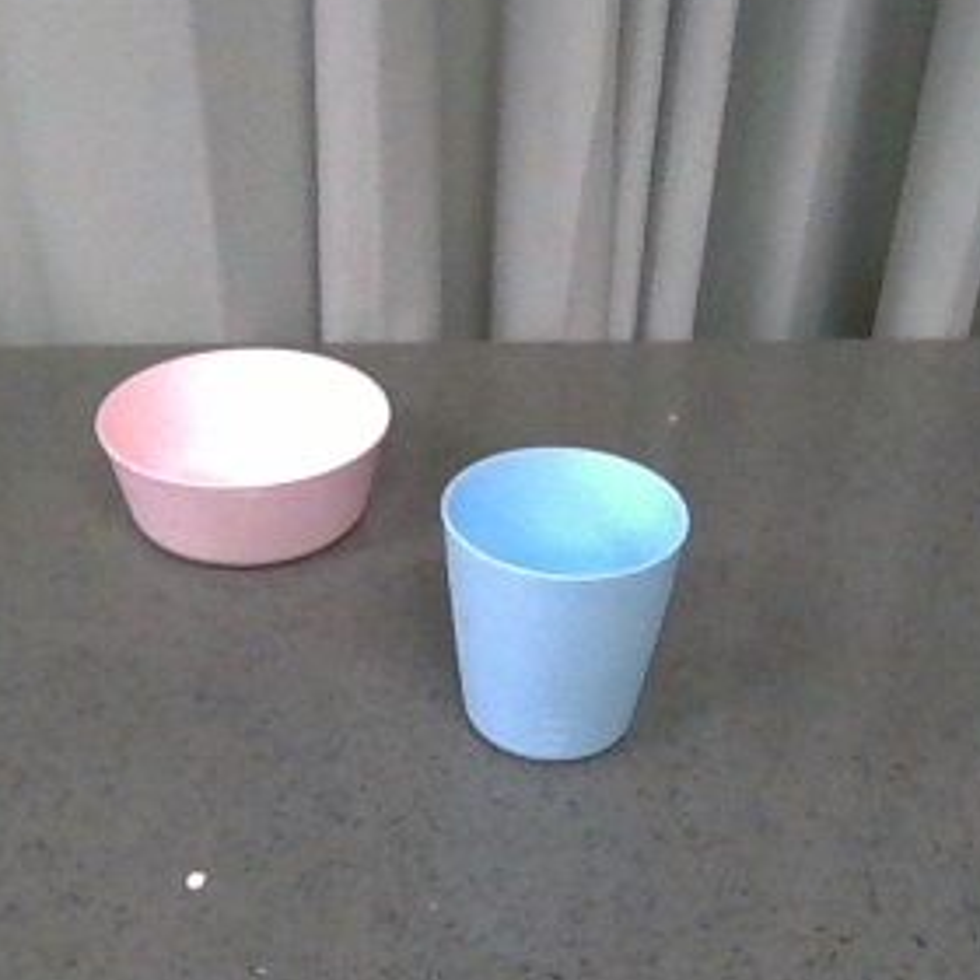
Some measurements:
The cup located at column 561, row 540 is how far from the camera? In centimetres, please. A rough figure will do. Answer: about 48 centimetres
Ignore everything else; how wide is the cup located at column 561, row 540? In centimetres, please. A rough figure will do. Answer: about 7 centimetres
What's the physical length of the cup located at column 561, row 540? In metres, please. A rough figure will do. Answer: about 0.10 metres
